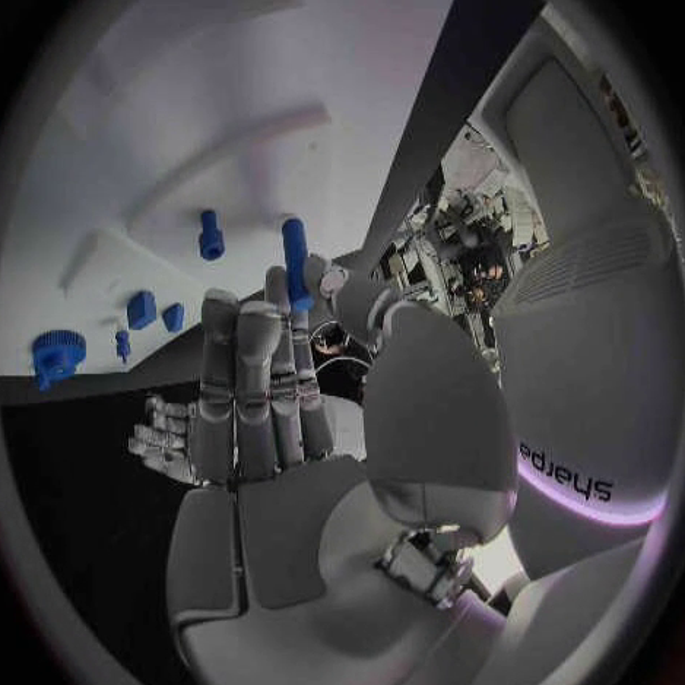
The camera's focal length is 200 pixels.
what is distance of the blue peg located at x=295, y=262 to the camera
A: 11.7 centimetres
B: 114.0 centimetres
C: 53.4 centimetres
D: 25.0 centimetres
A
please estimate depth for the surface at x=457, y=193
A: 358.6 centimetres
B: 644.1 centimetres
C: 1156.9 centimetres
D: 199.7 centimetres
D
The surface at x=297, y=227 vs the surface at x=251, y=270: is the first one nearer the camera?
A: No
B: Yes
B
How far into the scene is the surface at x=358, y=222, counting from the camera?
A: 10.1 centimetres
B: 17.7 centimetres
B
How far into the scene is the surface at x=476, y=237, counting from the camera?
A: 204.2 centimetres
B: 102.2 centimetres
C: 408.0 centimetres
A
